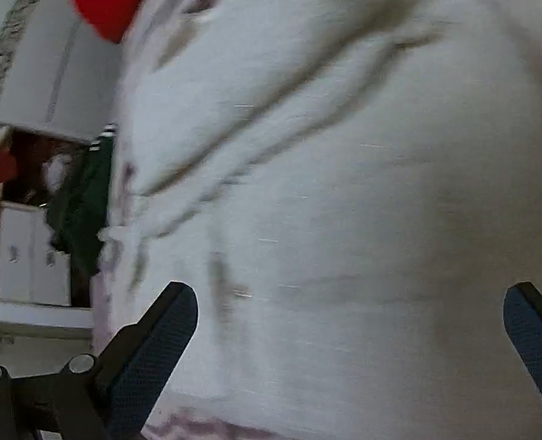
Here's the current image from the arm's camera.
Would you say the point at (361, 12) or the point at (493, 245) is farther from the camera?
the point at (361, 12)
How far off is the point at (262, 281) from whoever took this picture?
about 28.5 cm
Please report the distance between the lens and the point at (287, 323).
about 26.2 cm
